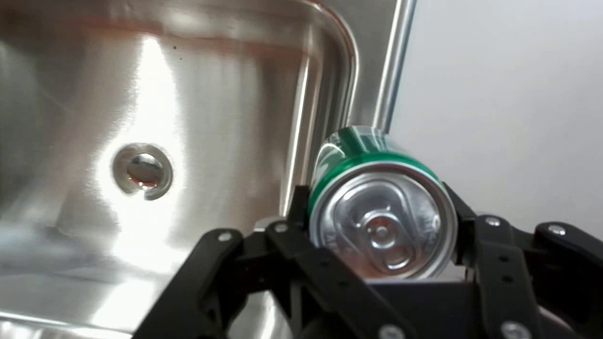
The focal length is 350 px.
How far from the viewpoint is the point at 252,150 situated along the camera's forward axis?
37.6 cm

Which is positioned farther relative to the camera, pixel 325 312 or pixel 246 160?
pixel 246 160

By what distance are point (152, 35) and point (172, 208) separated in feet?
0.624

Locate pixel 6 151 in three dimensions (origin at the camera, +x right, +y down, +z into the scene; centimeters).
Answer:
(-32.6, -2.0, 38.8)

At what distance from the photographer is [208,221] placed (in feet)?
1.333

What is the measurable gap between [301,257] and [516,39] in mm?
237

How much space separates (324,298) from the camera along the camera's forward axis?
81mm

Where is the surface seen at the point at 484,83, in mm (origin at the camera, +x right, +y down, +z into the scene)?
(131, -62, 248)

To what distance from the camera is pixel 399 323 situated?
71mm

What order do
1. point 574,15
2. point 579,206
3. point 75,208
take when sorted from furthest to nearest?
1. point 75,208
2. point 579,206
3. point 574,15

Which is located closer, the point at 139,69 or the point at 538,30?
the point at 538,30

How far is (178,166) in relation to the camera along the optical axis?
39.3 cm

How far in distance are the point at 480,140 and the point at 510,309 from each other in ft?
0.689

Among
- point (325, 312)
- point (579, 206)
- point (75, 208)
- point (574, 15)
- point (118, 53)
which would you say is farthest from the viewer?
point (75, 208)

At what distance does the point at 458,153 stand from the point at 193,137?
26.7 cm

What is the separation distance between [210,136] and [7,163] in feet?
0.757

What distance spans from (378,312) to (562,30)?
0.263 meters

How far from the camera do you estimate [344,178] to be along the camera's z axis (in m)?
0.135

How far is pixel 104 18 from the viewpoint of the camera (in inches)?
13.73

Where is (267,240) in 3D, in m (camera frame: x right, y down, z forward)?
(-0.012, 0.025, 0.120)

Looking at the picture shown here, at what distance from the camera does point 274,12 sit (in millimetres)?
322

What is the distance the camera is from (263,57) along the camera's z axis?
13.72 inches

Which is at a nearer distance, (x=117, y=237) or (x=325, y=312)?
(x=325, y=312)
